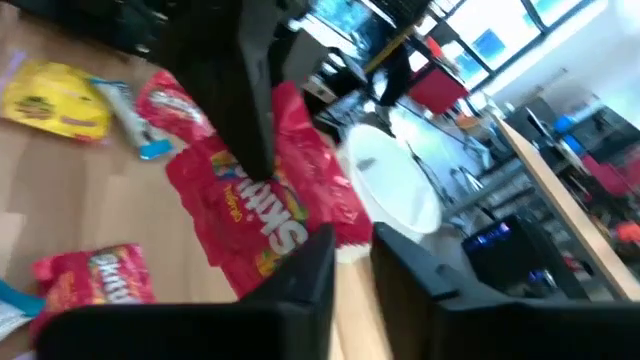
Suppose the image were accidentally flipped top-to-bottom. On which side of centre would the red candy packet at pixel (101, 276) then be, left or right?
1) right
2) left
2
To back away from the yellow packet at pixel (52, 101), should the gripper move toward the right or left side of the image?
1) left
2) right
2
